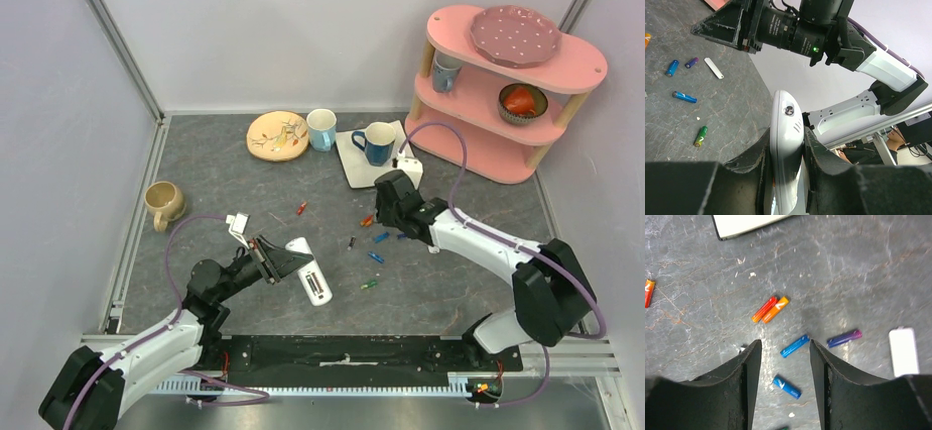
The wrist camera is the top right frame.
The white remote control at (786, 147): less than 7.4 centimeters from camera? Reply YES or NO. NO
is pixel (824, 93) nearer to camera compared to pixel (693, 183)
Reply YES or NO. NO
Estimate depth: pixel (832, 16). Use centimetres. Roughly is fine. In this image, the depth of pixel (832, 16) is roughly 25 centimeters.
what depth is pixel (667, 119) at
Use centimetres. Roughly is fine. The z-distance from the camera to pixel (667, 119) is 27 centimeters.
From this vantage point, how far off is pixel (793, 181)? Use centimetres. Roughly is fine. Looking through the camera, pixel (793, 181) is about 11 centimeters away.
What depth does the camera see pixel (779, 88) at? Use centimetres. Roughly is fine. Measured from the camera, pixel (779, 88) is 82 centimeters away.
